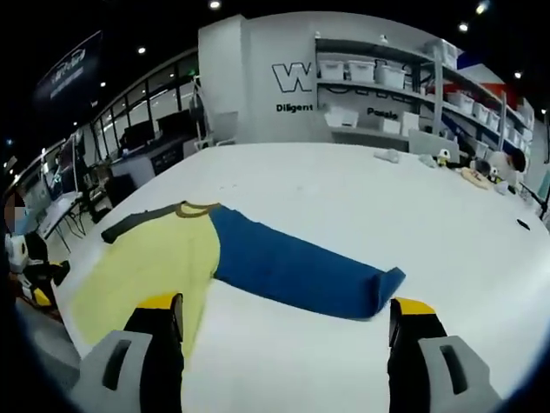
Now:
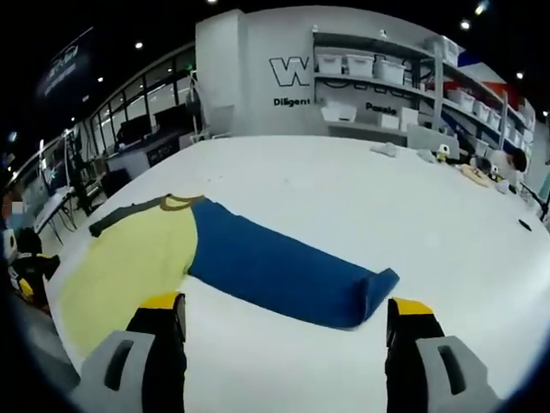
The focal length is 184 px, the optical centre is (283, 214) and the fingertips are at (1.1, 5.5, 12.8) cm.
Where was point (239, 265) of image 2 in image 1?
[263, 268]
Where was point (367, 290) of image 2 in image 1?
[379, 286]
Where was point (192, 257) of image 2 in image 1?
[217, 262]
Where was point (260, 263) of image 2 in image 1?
[281, 265]
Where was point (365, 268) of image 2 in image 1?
[374, 267]
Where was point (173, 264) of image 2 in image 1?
[198, 269]
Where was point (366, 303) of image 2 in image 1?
[378, 296]
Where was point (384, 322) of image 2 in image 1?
[387, 321]
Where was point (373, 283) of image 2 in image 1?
[384, 280]
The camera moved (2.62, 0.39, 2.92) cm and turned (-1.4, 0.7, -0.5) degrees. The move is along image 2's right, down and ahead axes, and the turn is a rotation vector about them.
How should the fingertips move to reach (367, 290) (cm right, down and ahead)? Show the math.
Same point in image 1: (379, 286)
Lens distortion: too large to triangulate
Depth ≈ 17.8 cm
Right of the camera ≈ 9.4 cm
Down from the camera ≈ 8.6 cm
Offset = (right, down, depth) - fingertips = (9.4, 8.6, 17.8) - (1.1, 5.5, 12.8) = (8.3, 3.1, 5.0) cm
Between the fingers? no
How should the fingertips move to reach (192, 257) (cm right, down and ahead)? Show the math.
Same point in image 1: (217, 262)
Lens distortion: too large to triangulate
Depth ≈ 25.0 cm
Right of the camera ≈ -13.8 cm
Down from the camera ≈ 6.6 cm
Offset = (right, down, depth) - fingertips = (-13.8, 6.6, 25.0) - (1.1, 5.5, 12.8) = (-14.9, 1.1, 12.2) cm
Between the fingers? no
